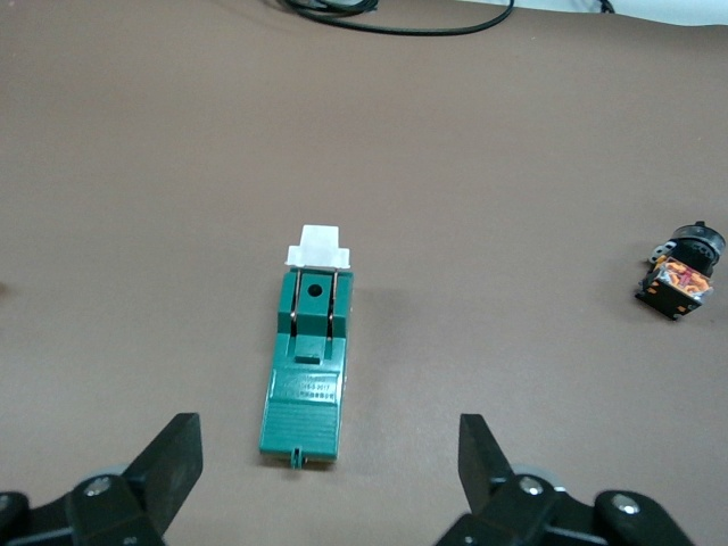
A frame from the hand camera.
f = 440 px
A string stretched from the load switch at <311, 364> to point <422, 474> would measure 0.093 m.
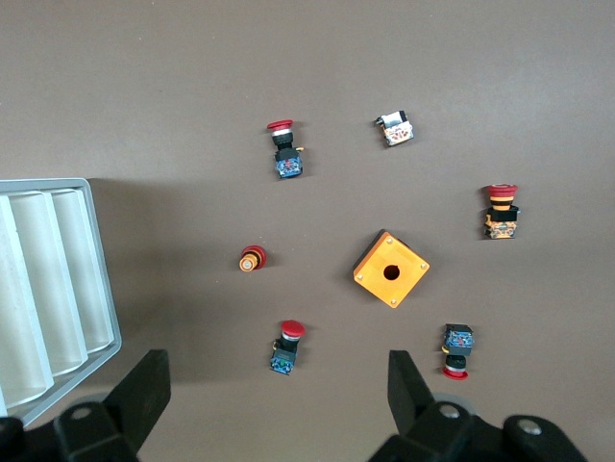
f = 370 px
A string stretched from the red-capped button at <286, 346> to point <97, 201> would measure 0.373 m.
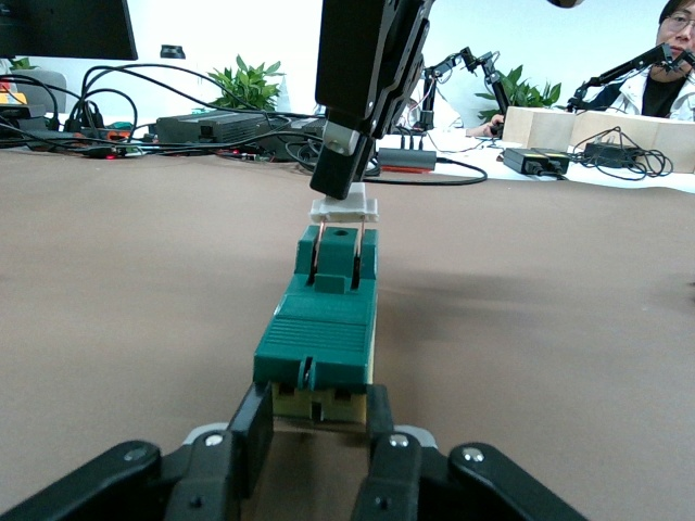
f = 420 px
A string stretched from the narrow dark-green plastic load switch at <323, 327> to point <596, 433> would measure 0.117 m.
